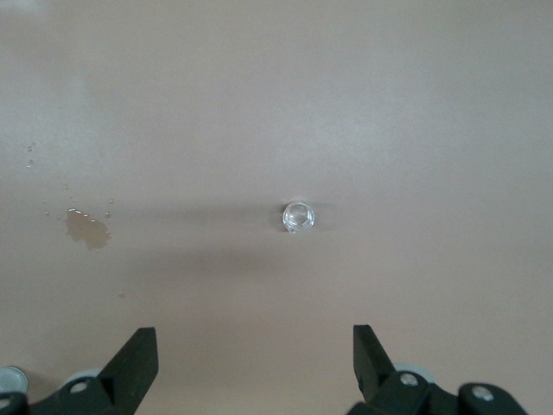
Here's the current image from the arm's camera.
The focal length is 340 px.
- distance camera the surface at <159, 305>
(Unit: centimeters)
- Looks like 63.1 cm.
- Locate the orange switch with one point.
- I don't see the orange switch anywhere in the frame.
